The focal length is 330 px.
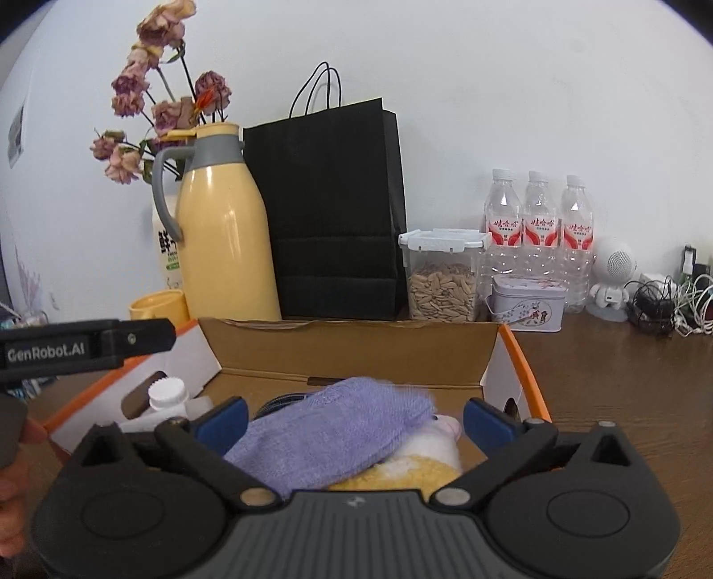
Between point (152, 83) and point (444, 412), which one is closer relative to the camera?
point (444, 412)

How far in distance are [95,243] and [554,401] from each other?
1.270 meters

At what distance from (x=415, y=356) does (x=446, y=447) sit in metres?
0.140

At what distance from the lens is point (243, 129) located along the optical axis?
18.60 inches

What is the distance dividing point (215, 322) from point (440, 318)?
29.7cm

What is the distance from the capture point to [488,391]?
280 mm

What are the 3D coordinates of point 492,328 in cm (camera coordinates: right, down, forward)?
(12.1, 0.6, 28.2)

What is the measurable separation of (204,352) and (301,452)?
234mm

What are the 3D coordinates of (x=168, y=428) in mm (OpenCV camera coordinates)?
(-53, 30, 79)

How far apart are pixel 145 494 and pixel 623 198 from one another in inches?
26.32

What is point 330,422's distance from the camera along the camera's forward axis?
0.641 ft

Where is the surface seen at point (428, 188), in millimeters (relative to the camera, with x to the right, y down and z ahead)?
(120, -226, 522)

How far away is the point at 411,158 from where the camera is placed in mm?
510

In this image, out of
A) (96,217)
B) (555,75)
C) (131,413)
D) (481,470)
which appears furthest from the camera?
(96,217)

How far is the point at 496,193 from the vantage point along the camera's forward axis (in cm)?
46.8

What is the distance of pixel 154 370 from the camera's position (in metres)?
0.278

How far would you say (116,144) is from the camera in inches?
18.74

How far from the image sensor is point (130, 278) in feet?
2.727

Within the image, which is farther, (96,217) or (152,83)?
(96,217)

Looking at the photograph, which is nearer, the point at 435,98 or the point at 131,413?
the point at 131,413

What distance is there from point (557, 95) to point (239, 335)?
612 millimetres

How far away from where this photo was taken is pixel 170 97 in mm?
539

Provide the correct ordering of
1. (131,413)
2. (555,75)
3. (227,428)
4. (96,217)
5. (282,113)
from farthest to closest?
1. (96,217)
2. (282,113)
3. (555,75)
4. (131,413)
5. (227,428)
